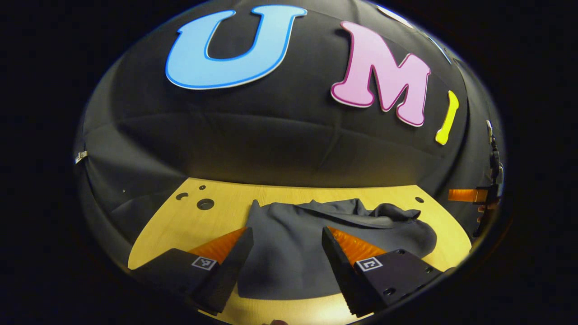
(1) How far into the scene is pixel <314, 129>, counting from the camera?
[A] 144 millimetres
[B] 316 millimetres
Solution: B
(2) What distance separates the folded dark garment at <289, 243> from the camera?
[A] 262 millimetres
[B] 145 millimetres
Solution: A
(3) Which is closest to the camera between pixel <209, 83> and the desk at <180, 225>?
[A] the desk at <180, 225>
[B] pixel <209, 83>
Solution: B
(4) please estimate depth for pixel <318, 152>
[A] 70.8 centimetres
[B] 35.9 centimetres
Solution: B
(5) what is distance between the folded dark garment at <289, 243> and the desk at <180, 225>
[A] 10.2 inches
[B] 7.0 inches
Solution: A
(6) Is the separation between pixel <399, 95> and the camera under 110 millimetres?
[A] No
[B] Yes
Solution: A
